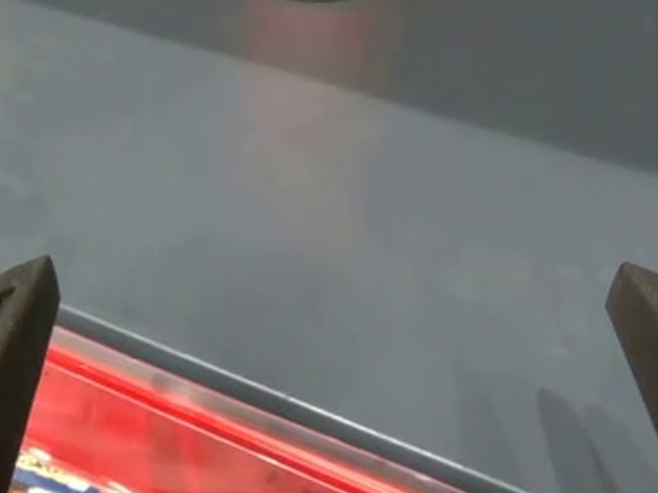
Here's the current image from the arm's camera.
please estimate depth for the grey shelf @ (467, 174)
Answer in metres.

0.246 m

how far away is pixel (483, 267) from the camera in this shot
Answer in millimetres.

218 mm

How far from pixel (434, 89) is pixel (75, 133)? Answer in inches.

5.1 in

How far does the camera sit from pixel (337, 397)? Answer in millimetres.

183 mm

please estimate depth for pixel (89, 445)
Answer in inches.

7.7 in

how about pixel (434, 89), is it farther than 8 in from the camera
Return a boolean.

True

